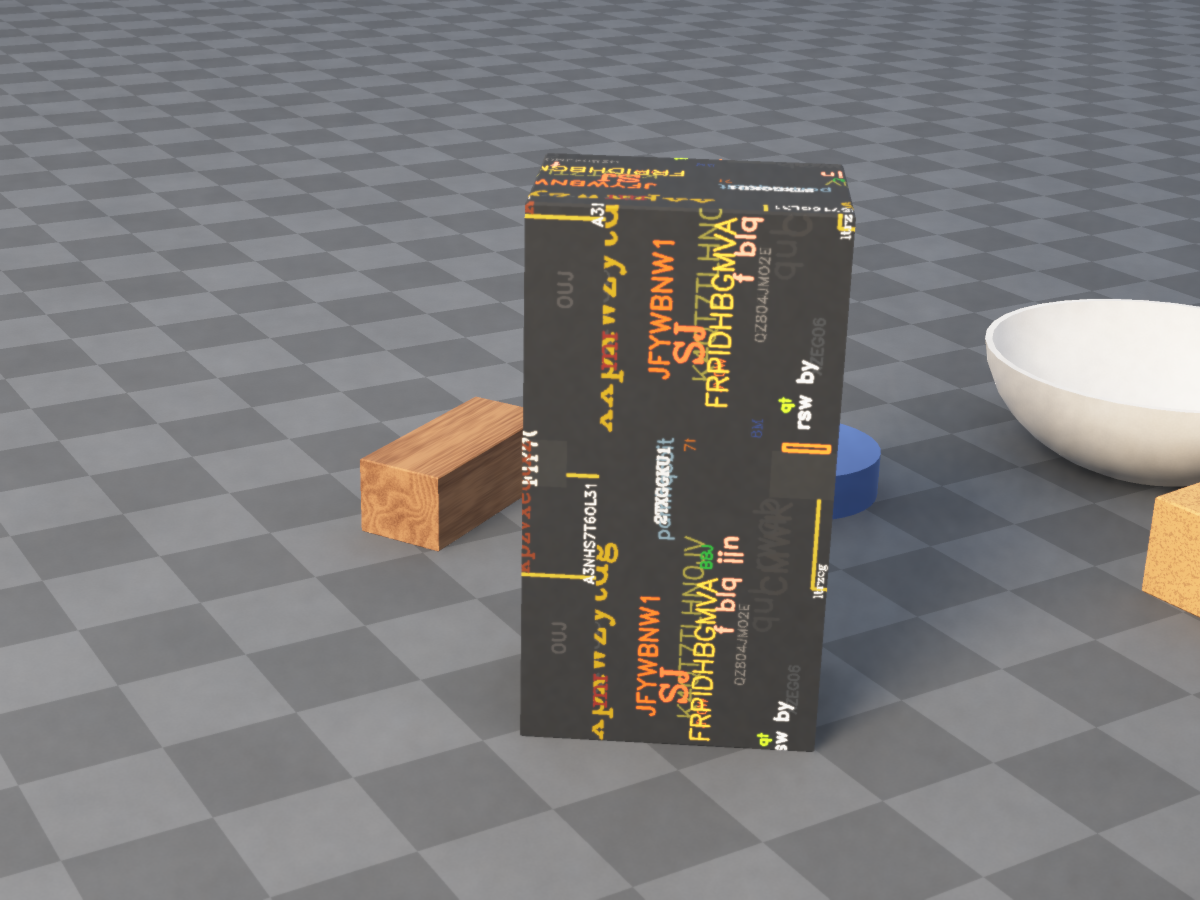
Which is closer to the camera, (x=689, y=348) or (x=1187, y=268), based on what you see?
(x=689, y=348)

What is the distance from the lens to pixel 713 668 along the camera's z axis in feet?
1.860

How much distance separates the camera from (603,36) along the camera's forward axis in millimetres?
1805

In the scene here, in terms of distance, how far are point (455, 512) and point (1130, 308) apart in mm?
351

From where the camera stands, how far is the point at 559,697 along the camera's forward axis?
0.574 metres

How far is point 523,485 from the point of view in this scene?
0.548 metres

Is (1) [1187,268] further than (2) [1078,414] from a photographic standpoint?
Yes

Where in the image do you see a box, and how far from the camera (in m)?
(680, 446), 0.540 m

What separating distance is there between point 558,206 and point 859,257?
23.94 inches

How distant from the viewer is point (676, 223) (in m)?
0.515

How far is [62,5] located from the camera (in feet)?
6.238

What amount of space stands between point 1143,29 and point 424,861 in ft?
5.367

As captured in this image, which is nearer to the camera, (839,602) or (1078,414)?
(839,602)

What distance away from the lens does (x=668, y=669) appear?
0.568 meters

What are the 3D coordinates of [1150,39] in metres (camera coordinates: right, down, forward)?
(0.558, -0.416, 1.868)

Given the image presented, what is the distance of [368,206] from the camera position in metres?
1.181

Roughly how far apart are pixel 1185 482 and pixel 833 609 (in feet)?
0.621

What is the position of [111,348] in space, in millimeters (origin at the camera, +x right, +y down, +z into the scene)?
(-242, -50, 914)
